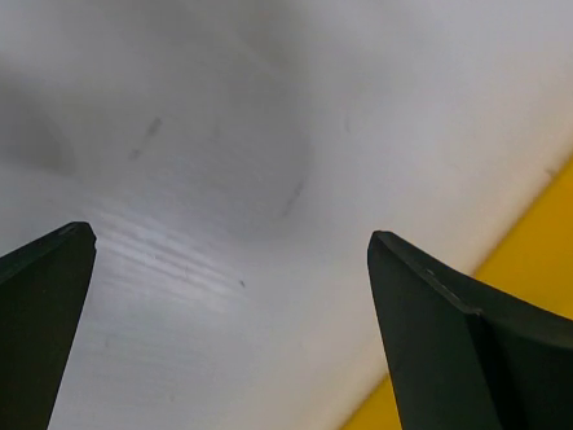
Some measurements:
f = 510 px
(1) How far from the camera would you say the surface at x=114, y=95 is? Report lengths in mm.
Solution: The surface at x=114, y=95 sits about 148 mm away.
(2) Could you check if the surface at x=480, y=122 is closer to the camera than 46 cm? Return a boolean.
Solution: true
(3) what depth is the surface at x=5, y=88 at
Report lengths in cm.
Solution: About 13.5 cm from the camera.
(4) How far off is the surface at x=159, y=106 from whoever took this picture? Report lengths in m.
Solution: I'd estimate 0.156 m.
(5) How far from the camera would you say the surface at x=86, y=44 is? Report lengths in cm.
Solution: About 13.6 cm.
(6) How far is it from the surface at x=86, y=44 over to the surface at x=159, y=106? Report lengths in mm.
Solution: Approximately 29 mm.
